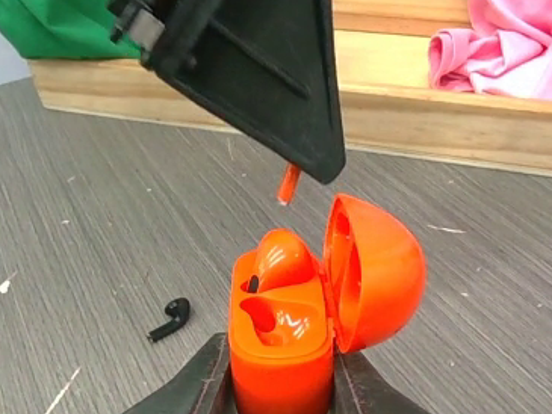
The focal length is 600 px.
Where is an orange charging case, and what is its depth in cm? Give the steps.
Location: (350, 299)
Opposite edges: (234, 393), (388, 214)
Size in the image = √((388 − 234)² + (393 − 214)²) = 236 px
Real size ≈ 4.6 cm
Distance = focal length × real size / size in the image = 600 × 4.6 / 236 = 11.7 cm
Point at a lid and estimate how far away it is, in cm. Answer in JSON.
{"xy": [374, 262], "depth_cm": 10.8}
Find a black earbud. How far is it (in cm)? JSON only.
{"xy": [179, 308], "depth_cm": 35.0}
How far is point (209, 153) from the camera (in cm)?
48.2
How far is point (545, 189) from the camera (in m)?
0.422
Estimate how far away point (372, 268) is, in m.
0.107
